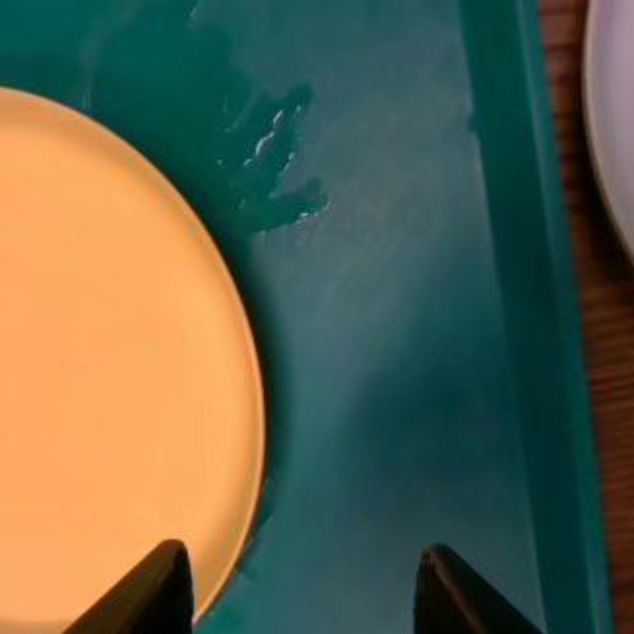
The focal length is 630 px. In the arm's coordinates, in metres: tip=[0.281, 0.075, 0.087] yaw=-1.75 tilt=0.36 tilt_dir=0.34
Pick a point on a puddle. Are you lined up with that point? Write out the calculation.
Puddle: at (256, 136)
Spot straight below the gripper: (359, 429)
Offset right in the image ≈ -0.031 m
Offset up in the image ≈ 0.085 m
Image right, in the arm's axes = (cos(yaw), sin(yaw)) = (cos(-1.75), sin(-1.75)) = (-0.178, -0.984)
Image up, in the arm's axes = (-sin(yaw), cos(yaw)) = (0.984, -0.178)
Move = offset right × image right + offset up × image up = -0.031 × (-0.178, -0.984) + 0.085 × (0.984, -0.178) = (0.089, 0.015) m
Goal = tip + move = (0.281, 0.075) + (0.089, 0.015) = (0.370, 0.090) m
Length of the move = √(0.089² + 0.015²) = 0.090 m
Lined up (within 0.02 m)? 0.090 ≥ 0.02, so no
